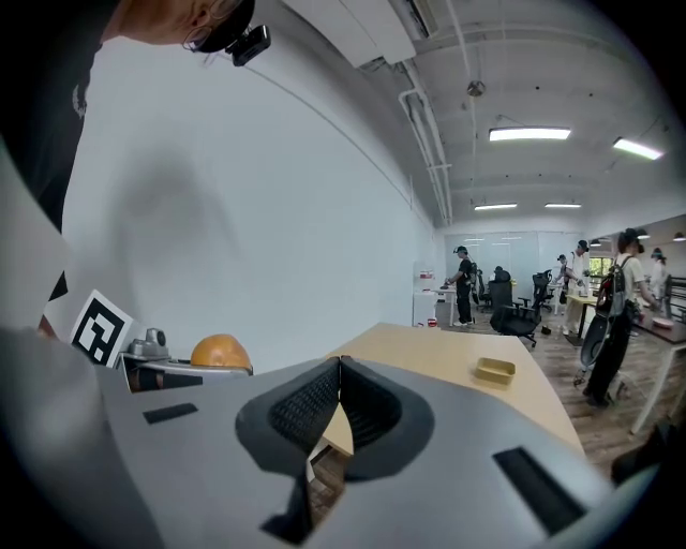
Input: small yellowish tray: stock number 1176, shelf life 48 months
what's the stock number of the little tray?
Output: the tray's stock number is 1176.
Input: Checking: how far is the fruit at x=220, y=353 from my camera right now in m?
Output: About 0.12 m.
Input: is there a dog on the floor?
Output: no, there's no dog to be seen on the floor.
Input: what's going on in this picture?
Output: a gripper is held over a light wooden table with a small yellowish tray on it, in a big white room where several people are standing around in the background.
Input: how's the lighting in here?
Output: bright, from overhead lights
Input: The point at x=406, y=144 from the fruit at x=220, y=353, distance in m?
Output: About 3.33 m.
